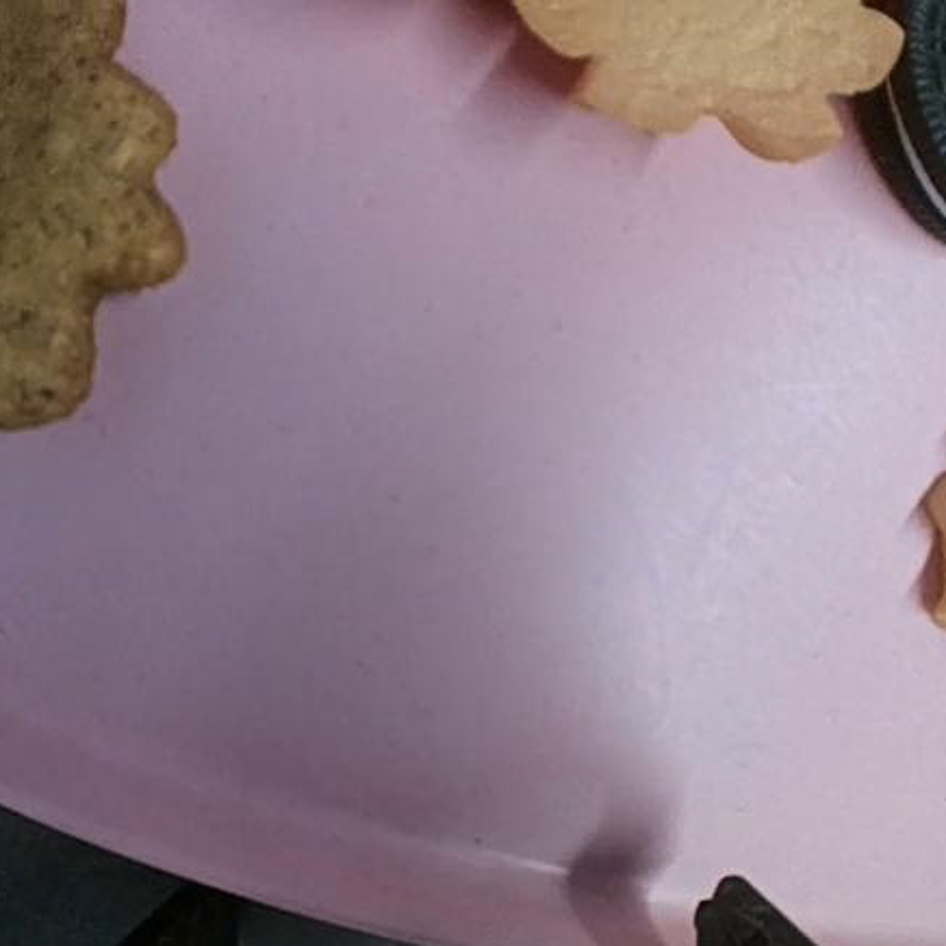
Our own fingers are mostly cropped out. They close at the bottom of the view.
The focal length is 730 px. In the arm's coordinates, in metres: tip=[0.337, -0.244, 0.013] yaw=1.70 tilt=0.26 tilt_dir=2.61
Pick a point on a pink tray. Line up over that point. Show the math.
Pink tray: at (448, 595)
Going straight down, the gripper lands at: (467, 922)
Gap right in the image ≈ -0.002 m
Gap up in the image ≈ 0.048 m
Image right, in the arm's axes = (cos(yaw), sin(yaw)) = (cos(1.70), sin(1.70)) = (-0.129, 0.992)
Image up, in the arm's axes = (-sin(yaw), cos(yaw)) = (-0.992, -0.129)
Move = gap right × image right + gap up × image up = -0.002 × (-0.129, 0.992) + 0.048 × (-0.992, -0.129) = (-0.047, -0.008) m
Goal = tip + move = (0.337, -0.244) + (-0.047, -0.008) = (0.290, -0.252) m
Length of the move = √((-0.047)² + (-0.008)²) = 0.048 m
Lined up before moving (within 0.02 m)? 0.048 ≥ 0.02, so no
